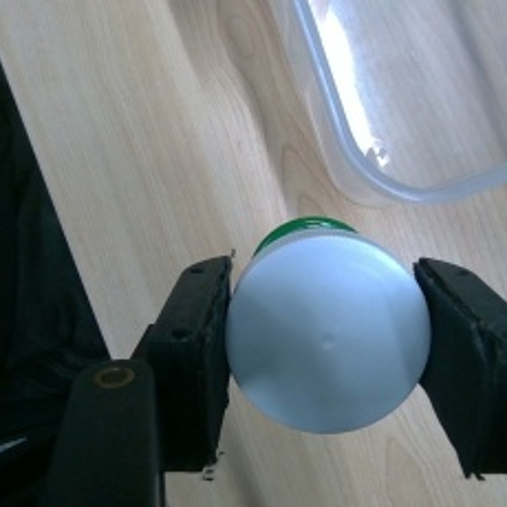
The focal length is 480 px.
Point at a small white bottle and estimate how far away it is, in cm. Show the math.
Position in the image: (327, 331)
Edges: (245, 272), (408, 393)
Span in the image = √((408 − 245)² + (393 − 272)²) = 203 px
Real span ≈ 3.8 cm
Depth = focal length × real span ÷ span in the image = 480 × 3.8 ÷ 203 = 9.0 cm
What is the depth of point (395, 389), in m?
0.089
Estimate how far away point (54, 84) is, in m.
0.268
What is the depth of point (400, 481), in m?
0.273
